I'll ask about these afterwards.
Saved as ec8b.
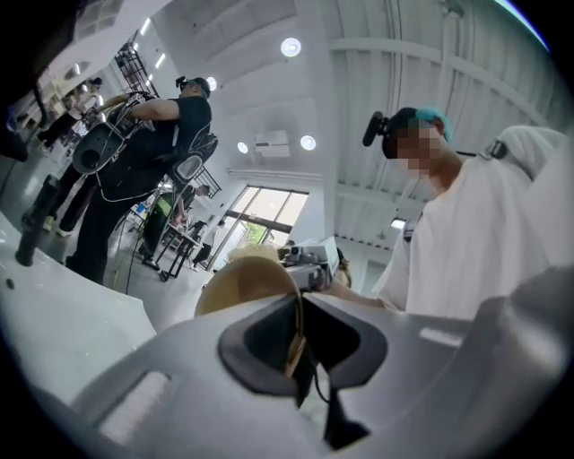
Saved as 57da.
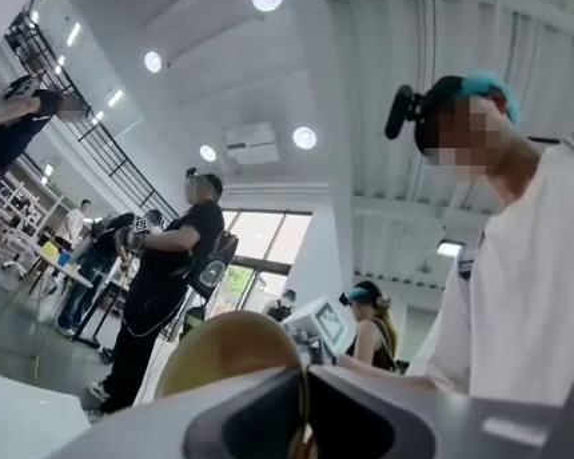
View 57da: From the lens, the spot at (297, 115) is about 4.7 metres away.
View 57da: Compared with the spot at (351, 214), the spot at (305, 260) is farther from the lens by 2.0 metres.
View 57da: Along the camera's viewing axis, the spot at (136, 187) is 5.3 metres out.
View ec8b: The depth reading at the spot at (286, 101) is 3.6 metres.
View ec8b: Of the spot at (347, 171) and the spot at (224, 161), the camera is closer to the spot at (347, 171).
